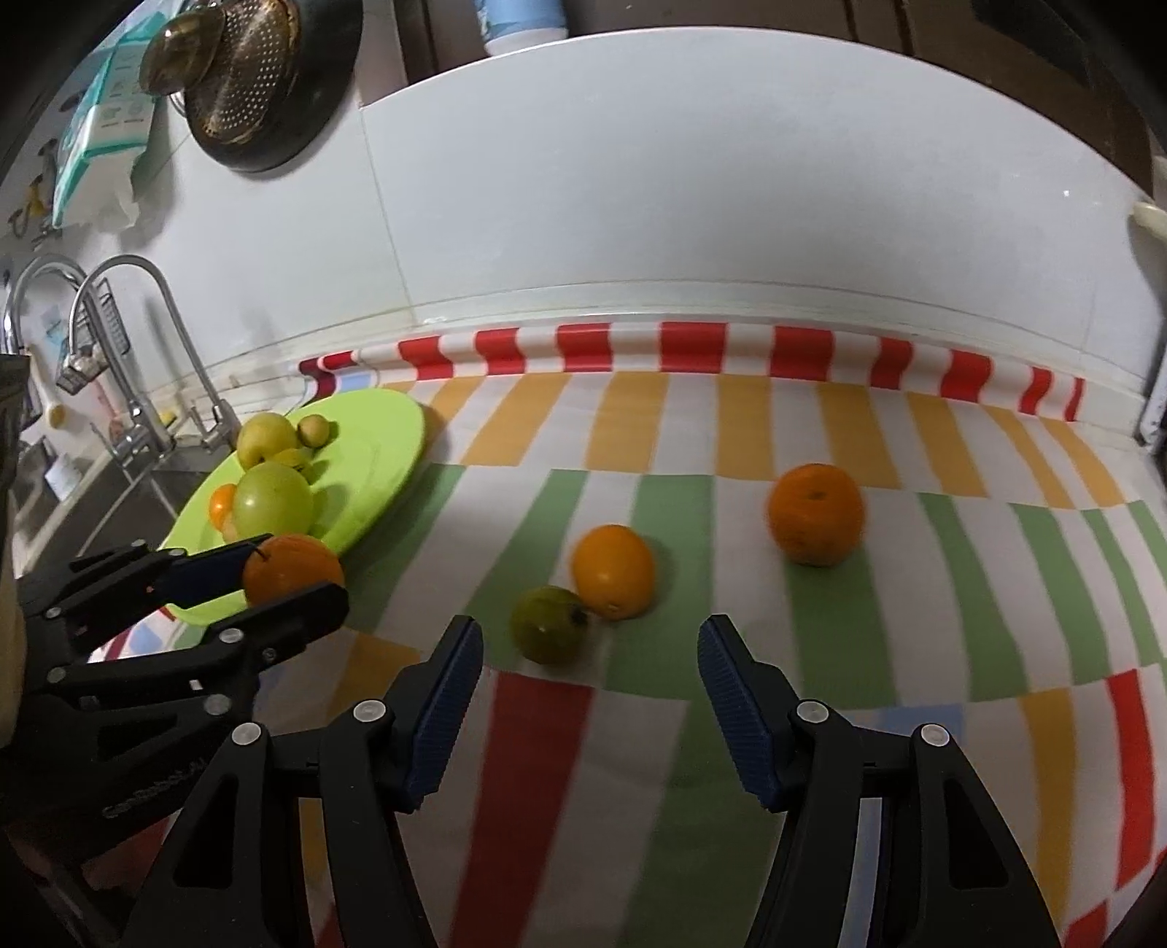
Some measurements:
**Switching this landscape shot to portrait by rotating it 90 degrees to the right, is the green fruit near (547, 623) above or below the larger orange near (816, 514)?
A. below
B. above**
B

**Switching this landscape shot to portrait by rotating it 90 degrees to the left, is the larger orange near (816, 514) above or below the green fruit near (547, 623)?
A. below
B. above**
B

